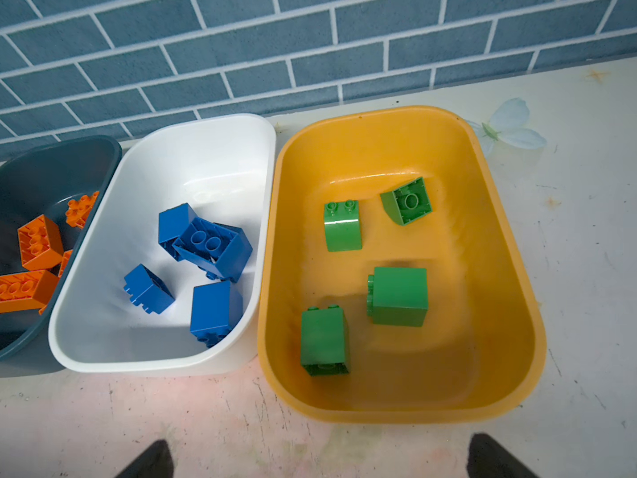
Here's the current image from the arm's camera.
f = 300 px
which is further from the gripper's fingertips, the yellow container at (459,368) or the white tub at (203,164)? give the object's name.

white tub

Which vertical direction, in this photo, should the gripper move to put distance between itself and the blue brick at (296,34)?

down

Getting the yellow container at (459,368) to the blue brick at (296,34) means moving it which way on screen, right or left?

left

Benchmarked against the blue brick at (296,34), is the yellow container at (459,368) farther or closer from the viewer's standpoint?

closer

